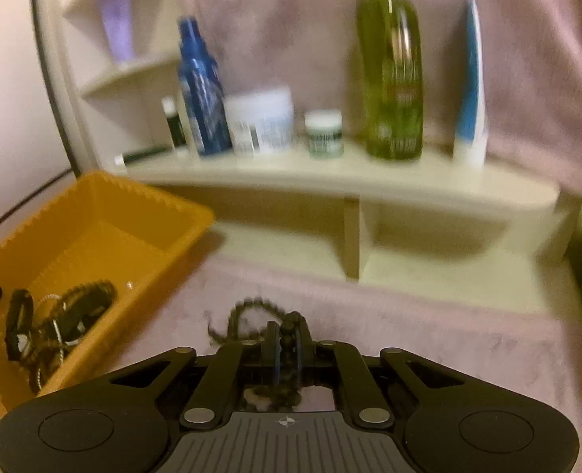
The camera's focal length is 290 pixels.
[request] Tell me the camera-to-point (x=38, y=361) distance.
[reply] 19.0 centimetres
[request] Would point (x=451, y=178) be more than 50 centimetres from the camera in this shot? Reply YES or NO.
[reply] NO
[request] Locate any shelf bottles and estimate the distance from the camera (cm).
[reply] (x=393, y=74), 18.2 centimetres
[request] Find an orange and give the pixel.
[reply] no orange in view
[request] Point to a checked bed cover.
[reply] not found
